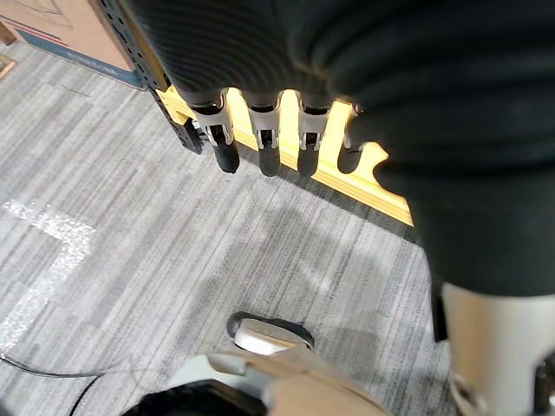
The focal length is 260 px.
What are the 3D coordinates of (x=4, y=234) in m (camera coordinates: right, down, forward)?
(-0.641, 0.042, 0.588)

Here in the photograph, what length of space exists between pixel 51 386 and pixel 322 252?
589mm

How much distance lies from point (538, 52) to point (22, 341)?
79.7cm

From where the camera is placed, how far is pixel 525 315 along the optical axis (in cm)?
4.9

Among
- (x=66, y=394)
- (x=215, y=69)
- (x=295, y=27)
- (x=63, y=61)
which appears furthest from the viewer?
(x=63, y=61)

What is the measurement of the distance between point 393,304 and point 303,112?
532mm

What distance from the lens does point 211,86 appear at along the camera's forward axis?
0.287ft

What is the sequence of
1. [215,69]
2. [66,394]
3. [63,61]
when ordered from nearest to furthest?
1. [215,69]
2. [66,394]
3. [63,61]

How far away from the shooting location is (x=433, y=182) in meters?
0.050

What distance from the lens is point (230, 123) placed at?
5.26 inches

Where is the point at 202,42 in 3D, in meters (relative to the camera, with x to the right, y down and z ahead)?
(-0.021, -0.044, 0.066)

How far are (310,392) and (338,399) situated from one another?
0.66 inches

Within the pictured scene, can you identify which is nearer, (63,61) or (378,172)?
(378,172)

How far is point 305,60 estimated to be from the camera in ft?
0.201

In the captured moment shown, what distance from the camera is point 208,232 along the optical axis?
58.6 cm

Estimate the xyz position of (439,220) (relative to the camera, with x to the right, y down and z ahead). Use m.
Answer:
(0.031, 0.001, 0.053)

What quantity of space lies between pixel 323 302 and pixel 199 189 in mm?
380

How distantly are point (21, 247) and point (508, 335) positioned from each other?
0.830 m

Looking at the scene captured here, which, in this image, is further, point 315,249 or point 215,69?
point 315,249

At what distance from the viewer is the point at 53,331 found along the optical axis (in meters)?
0.523

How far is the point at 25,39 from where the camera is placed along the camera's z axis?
2.402 feet

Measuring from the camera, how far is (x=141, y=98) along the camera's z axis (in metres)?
0.703

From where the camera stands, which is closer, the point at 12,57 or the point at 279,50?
the point at 279,50
